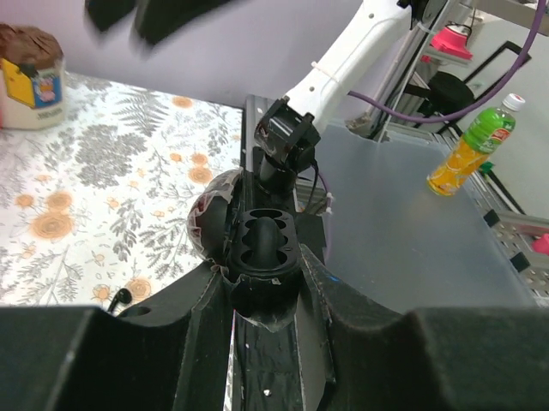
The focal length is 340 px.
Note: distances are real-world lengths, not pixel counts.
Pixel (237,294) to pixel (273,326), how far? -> About 0.7 in, straight-line.
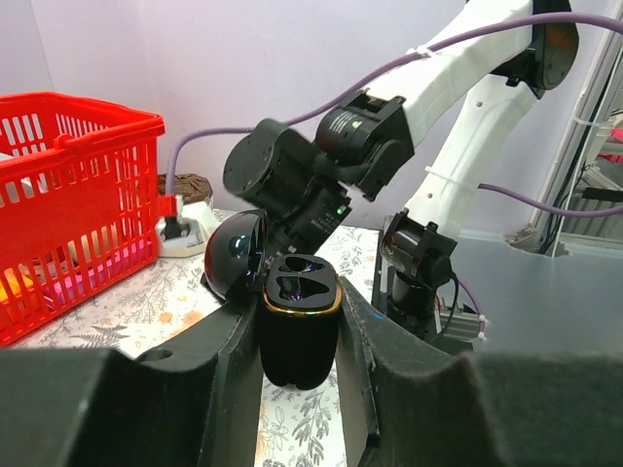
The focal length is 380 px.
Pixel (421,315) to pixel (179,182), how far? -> About 16.9 in, straight-line.
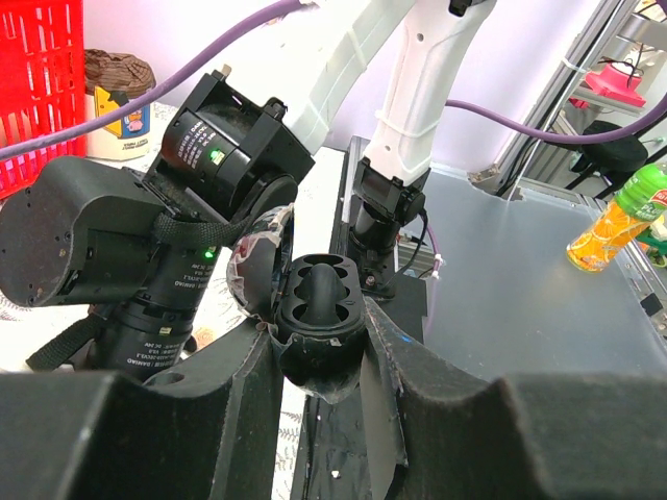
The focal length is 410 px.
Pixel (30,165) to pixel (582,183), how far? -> About 81.9 in, straight-line.
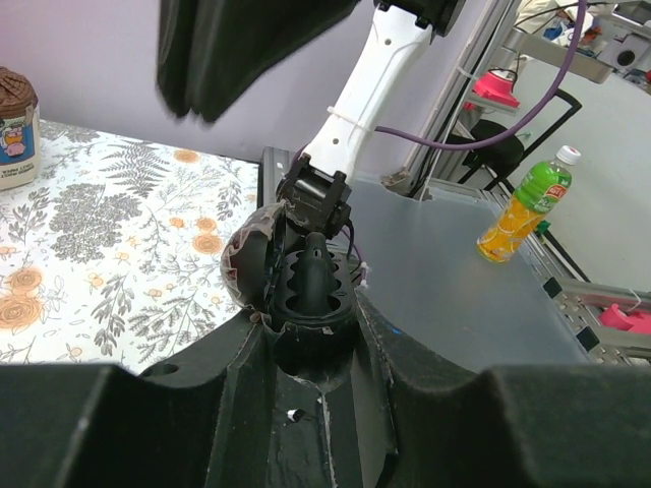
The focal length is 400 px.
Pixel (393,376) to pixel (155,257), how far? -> About 18.6 in, straight-line.
